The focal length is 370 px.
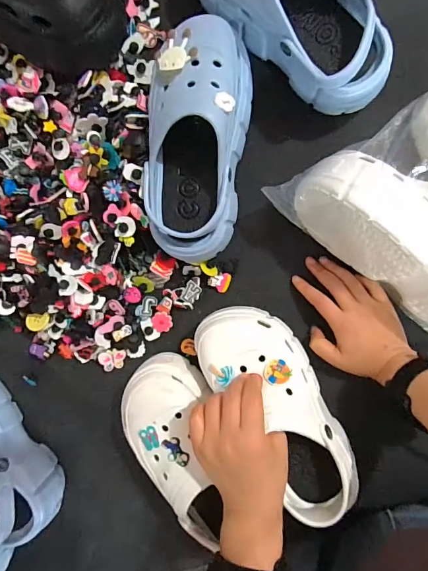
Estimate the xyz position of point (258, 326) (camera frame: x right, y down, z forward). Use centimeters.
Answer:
(5.0, 4.6, 41.6)

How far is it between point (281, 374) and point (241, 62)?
34.4 cm

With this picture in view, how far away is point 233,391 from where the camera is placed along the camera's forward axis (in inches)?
14.00

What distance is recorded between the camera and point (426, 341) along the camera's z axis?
1.437ft

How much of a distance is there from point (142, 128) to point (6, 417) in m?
0.404

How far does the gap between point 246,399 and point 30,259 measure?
30.3 centimetres

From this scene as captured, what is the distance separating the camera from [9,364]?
522mm

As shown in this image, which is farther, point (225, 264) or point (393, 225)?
point (225, 264)

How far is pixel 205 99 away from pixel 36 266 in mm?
275

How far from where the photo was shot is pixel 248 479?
32.1 centimetres

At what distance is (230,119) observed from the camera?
1.269 feet

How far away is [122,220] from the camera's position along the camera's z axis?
43.3 centimetres

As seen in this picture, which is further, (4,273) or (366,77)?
(4,273)

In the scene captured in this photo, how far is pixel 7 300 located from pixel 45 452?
213 millimetres

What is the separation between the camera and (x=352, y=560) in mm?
380

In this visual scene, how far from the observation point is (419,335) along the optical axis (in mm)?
439

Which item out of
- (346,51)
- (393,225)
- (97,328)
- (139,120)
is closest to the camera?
(393,225)

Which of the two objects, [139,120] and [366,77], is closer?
[366,77]

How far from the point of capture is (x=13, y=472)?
0.465 metres

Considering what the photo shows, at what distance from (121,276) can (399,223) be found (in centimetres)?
31.7

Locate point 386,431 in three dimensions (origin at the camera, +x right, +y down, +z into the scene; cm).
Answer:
(21.6, 18.3, 46.4)

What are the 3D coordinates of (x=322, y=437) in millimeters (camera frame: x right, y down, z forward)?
(113, 157, 385)

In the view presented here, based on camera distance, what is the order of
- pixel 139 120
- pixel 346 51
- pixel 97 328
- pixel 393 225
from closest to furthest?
pixel 393 225 → pixel 346 51 → pixel 139 120 → pixel 97 328
